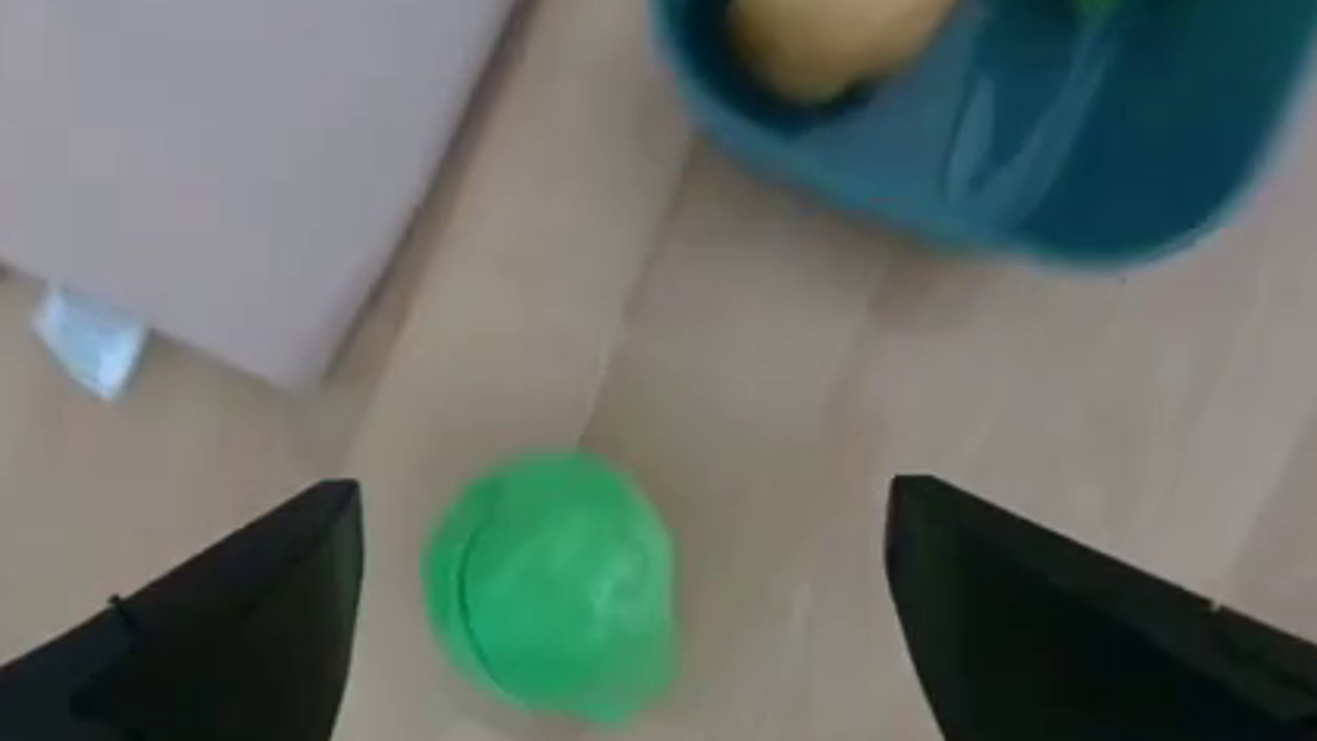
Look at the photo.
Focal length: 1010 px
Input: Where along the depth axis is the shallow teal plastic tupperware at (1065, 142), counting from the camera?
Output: It's roughly 20.8 cm from the lens.
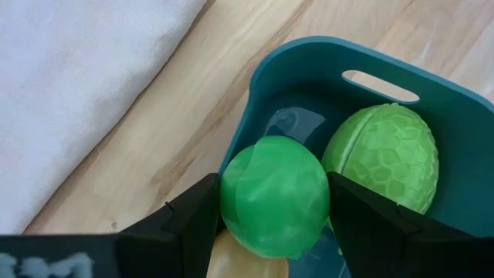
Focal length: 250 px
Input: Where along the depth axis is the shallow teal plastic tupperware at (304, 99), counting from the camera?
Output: It's roughly 13.5 cm from the lens.
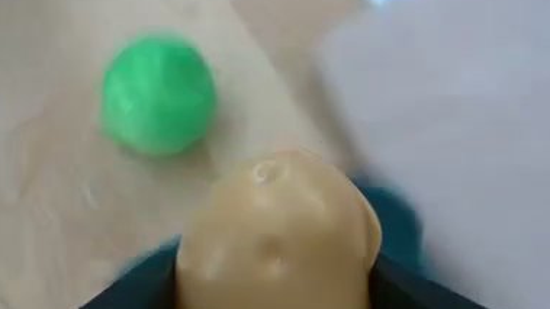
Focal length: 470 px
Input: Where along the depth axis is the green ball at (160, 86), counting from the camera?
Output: It's roughly 18.6 cm from the lens.
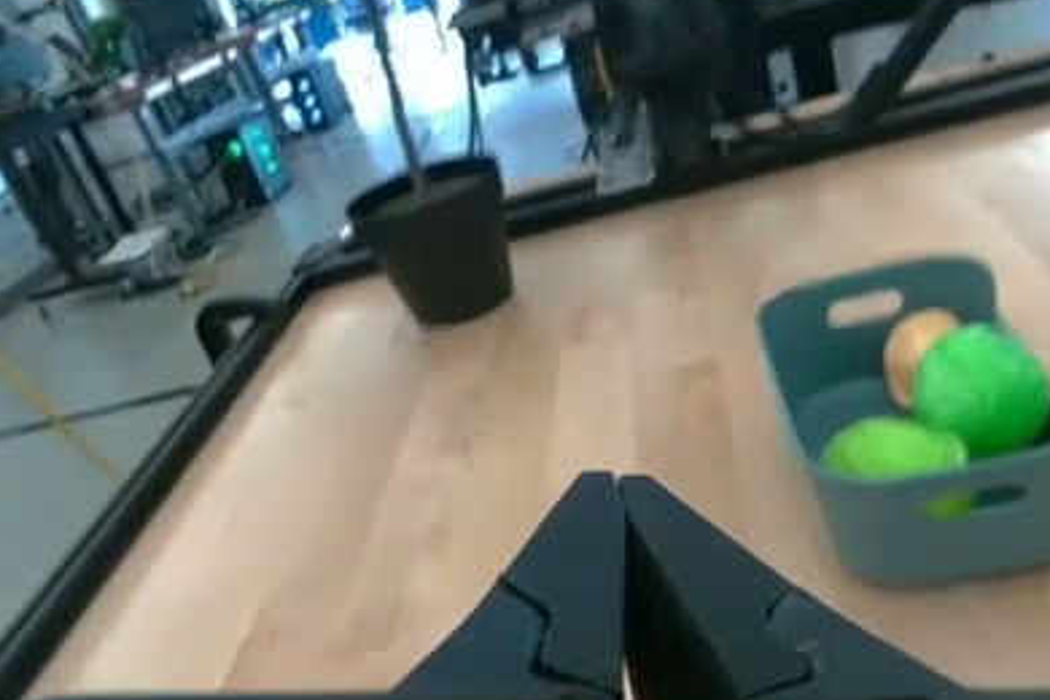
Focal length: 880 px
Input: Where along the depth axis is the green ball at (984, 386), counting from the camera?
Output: It's roughly 32.6 cm from the lens.
